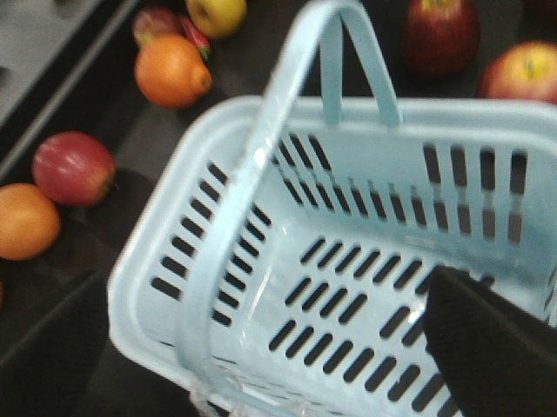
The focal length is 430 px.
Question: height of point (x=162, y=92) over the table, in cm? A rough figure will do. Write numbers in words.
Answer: Six centimetres.

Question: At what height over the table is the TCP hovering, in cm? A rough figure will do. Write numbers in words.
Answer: Twenty-four centimetres.

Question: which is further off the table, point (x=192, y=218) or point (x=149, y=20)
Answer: Point (x=192, y=218).

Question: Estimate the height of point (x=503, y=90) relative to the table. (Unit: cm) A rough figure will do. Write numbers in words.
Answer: Six centimetres.

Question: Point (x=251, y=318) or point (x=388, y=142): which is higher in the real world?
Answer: Point (x=388, y=142).

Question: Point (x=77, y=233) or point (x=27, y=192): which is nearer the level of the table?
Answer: Point (x=77, y=233).

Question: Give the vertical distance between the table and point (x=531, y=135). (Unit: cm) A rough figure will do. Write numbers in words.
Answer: Thirteen centimetres.

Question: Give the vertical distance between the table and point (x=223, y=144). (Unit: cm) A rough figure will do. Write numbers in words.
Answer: Thirteen centimetres.

